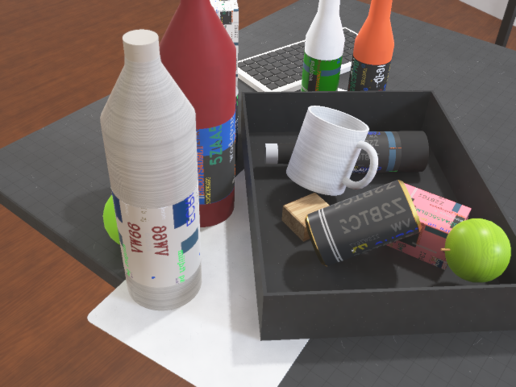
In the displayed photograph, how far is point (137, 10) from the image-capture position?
352.9 cm

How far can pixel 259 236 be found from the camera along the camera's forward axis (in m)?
0.66

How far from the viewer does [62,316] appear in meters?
1.79

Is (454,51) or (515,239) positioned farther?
(454,51)

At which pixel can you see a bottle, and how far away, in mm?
(153, 177), 544 mm

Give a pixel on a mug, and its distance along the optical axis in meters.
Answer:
[330,151], 0.741 meters

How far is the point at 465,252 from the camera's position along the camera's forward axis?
63.1 centimetres

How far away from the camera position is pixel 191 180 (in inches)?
22.73

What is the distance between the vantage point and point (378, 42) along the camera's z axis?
87.4 cm

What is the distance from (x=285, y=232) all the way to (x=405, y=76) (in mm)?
500

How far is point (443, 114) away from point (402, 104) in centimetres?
7.5

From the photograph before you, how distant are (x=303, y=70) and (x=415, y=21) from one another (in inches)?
19.50

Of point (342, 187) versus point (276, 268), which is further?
point (342, 187)

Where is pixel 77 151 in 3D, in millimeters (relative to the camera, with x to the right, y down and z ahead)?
(-274, -64, 894)

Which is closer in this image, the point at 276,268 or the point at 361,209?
the point at 361,209

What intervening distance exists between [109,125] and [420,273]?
41.6 cm

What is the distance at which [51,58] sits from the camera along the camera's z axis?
3.03 metres

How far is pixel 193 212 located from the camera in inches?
23.80

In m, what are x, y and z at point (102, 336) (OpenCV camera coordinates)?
(-0.459, 0.423, 1.739)
